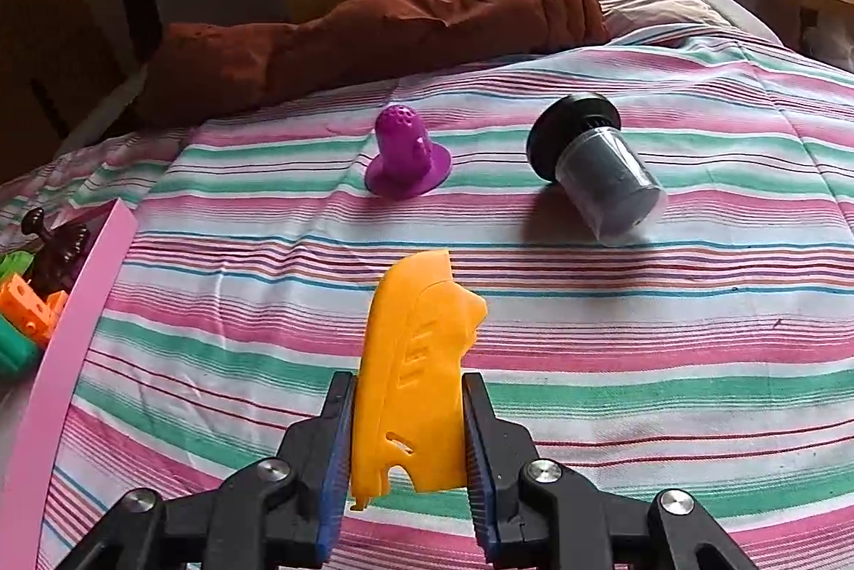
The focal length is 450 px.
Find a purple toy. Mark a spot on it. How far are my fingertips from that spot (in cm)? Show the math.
Where the fingertips would meet: at (409, 390), depth ~ 12.9 cm
Purple toy: at (409, 163), depth ~ 26.2 cm
Ahead = object depth - fingertip depth = 26.2 - 12.9 = 13.3 cm
Right of the fingertips ~ 0.2 cm
Down from the fingertips ~ -9.8 cm
Total distance = sqrt(ahead**2 + right**2 + down**2) = sqrt(13.3**2 + 0.2**2 + (-9.8)**2) = 16.5 cm
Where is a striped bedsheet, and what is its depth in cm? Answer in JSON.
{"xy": [765, 357], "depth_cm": 14.2}
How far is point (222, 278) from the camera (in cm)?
24.4
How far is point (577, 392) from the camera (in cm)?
16.0
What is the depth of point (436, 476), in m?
0.100
